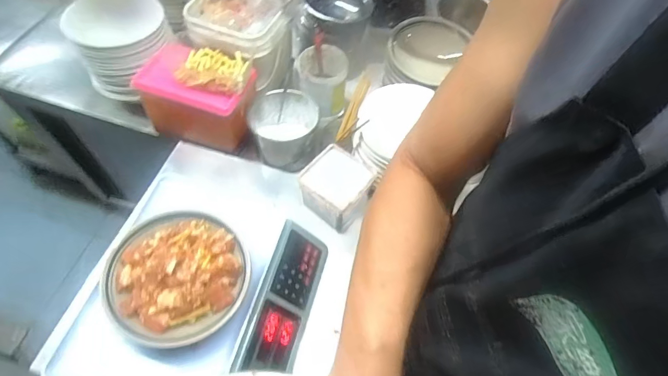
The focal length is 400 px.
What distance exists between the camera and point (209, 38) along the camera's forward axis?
0.811 meters

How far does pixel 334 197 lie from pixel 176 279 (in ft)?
0.984

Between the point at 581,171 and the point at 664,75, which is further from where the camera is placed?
the point at 581,171

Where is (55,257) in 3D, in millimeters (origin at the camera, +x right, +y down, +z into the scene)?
(-985, 244, 1397)

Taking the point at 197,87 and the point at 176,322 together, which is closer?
the point at 176,322

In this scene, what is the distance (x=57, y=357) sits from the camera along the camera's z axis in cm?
50.3

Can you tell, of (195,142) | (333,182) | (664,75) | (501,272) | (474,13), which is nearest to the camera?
(664,75)

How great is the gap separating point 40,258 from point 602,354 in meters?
1.639

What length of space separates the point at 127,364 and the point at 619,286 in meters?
0.555

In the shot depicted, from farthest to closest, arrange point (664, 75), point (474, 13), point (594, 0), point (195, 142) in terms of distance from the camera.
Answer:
point (474, 13) → point (195, 142) → point (594, 0) → point (664, 75)

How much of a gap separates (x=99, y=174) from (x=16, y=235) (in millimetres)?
349

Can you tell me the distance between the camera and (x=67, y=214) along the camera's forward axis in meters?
1.428

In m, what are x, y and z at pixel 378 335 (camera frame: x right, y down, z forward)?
(0.037, 0.124, 0.334)

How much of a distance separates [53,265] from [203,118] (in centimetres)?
103.3

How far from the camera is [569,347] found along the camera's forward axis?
25.1cm

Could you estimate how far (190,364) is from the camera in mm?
536

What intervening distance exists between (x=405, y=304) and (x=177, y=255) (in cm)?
35.3

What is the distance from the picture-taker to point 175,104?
77.6 centimetres

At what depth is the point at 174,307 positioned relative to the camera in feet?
1.694

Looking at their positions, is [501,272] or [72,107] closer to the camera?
[501,272]

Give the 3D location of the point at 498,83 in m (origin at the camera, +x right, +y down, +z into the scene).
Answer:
(0.118, -0.075, 0.282)

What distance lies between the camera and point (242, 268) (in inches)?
22.34

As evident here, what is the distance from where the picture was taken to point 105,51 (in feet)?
2.544
